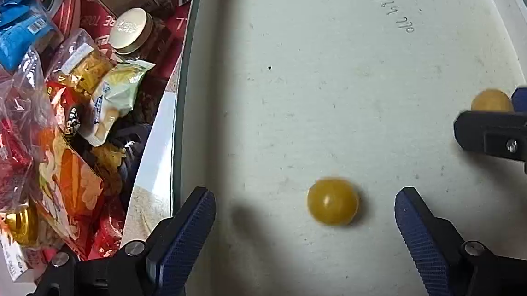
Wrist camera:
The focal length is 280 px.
<question>Which way in the image, up or down, should the robot move the small yellow tomato at x=333, y=202 to put it at the tray at x=305, y=79?
(A) up (B) down</question>
<answer>(A) up</answer>
<question>From the camera's view, compared with the tray at x=305, y=79, is the small yellow fruit at x=492, y=100 right or left?
(A) right (B) left</question>
<answer>(A) right</answer>
<question>On screen, is the small yellow fruit at x=492, y=100 positioned down or up compared with the small yellow tomato at x=333, y=202?
(A) down (B) up</question>
<answer>(B) up</answer>
<question>With fingers that open to 1 cm, is the small yellow tomato at x=333, y=202 narrow enough for the gripper to close around it?
(A) Yes (B) No</question>
<answer>(B) No</answer>
<question>To get the small yellow tomato at x=333, y=202 over to the small yellow fruit at x=492, y=100, would it have to go right or left in the image?
(A) right (B) left</question>
<answer>(A) right</answer>
